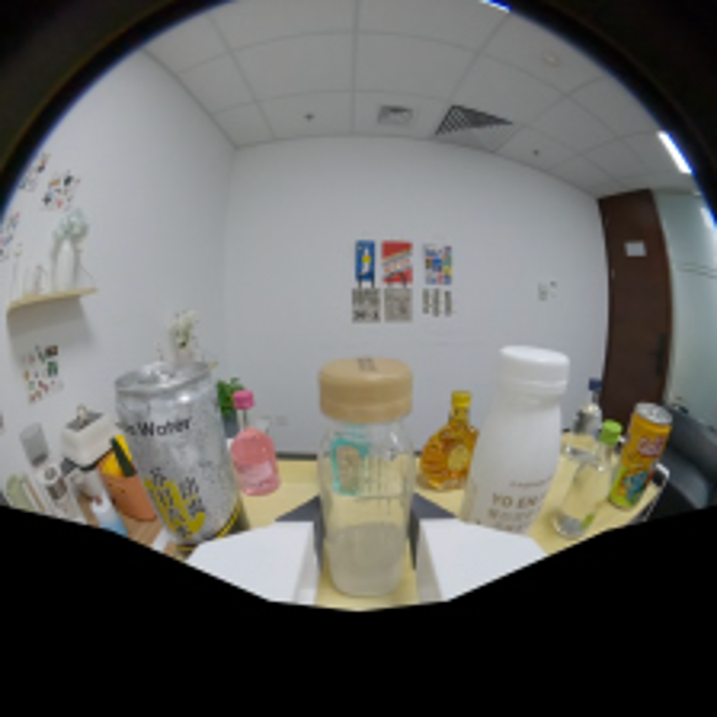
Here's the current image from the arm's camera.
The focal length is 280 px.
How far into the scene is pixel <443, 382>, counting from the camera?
about 6.6 ft
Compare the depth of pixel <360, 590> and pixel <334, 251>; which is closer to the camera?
pixel <360, 590>
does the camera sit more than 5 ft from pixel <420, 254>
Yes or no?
yes
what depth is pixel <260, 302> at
about 6.1 ft
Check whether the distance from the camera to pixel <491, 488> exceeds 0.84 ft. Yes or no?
no
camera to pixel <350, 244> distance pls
about 5.9 ft
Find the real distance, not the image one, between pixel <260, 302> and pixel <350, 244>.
about 2.4 ft
